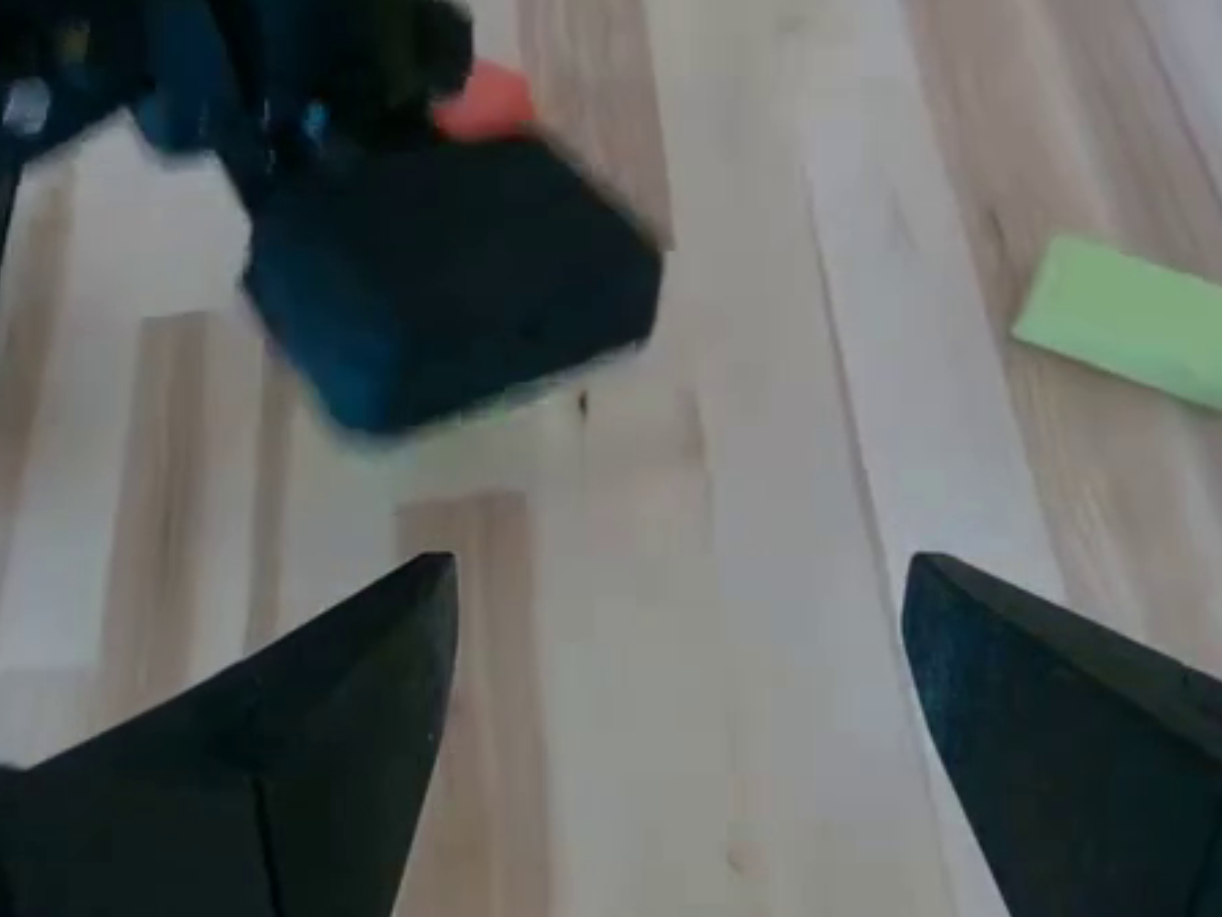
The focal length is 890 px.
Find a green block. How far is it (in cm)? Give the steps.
Pixel: (1166, 328)
Edges: (1130, 378), (1167, 270)
Size in pixels = sqrt((1167 - 1130)**2 + (378 - 270)**2) = 114 px
Physical size ~ 3.2 cm
Distance from the camera = focal length * physical size / size in pixels = 890 * 3.2 / 114 = 25.0 cm
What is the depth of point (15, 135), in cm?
14.2
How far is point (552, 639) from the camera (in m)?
0.239
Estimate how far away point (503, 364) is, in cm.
14.1
